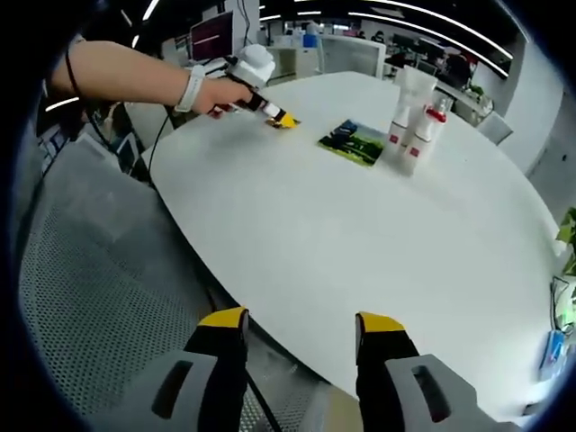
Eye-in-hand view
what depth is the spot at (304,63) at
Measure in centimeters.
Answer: Looks like 207.7 centimeters.
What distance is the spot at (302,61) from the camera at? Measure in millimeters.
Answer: I'd estimate 2064 millimeters.
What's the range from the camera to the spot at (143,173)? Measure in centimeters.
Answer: Around 123.5 centimeters.
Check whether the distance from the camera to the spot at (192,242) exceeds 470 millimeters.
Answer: no
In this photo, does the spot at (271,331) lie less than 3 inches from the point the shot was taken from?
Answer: no
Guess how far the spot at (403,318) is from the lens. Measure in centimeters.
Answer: Somewhere near 17.6 centimeters.
